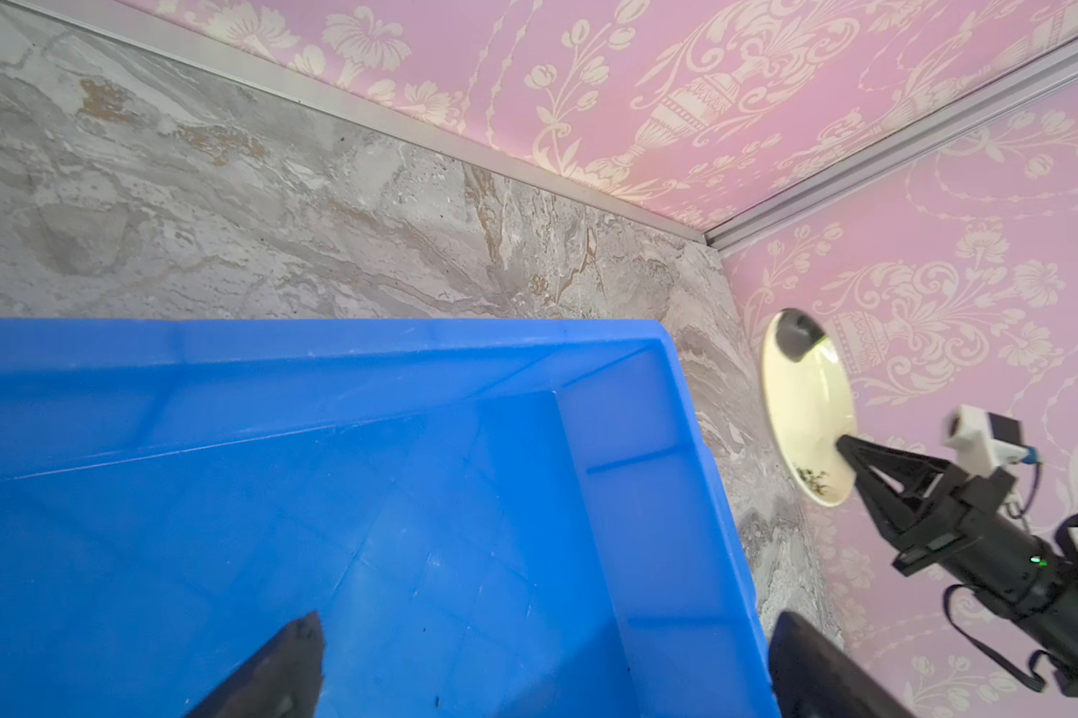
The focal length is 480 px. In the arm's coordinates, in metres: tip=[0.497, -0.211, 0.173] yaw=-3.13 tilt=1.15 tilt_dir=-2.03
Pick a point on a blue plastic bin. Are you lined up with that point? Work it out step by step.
Blue plastic bin: at (132, 489)
Where the gripper would land if lowered straight down: (275, 637)
Error right in the picture ~ -0.058 m
Error up in the picture ~ 0.044 m
Picture right, in the arm's axes = (cos(yaw), sin(yaw)) = (cos(-3.13), sin(-3.13)) = (-1.000, -0.012)
Picture up, in the arm's axes = (-sin(yaw), cos(yaw)) = (0.012, -1.000)
Move = error right * picture right + error up * picture up = -0.058 * (-1.000, -0.012) + 0.044 * (0.012, -1.000) = (0.059, -0.043) m
Goal = tip + move = (0.497, -0.211) + (0.059, -0.043) = (0.556, -0.254) m
Distance to move = sqrt(0.059**2 + (-0.043)**2) = 0.073 m
Lined up (within 0.02 m)? 0.073 >= 0.02, so no
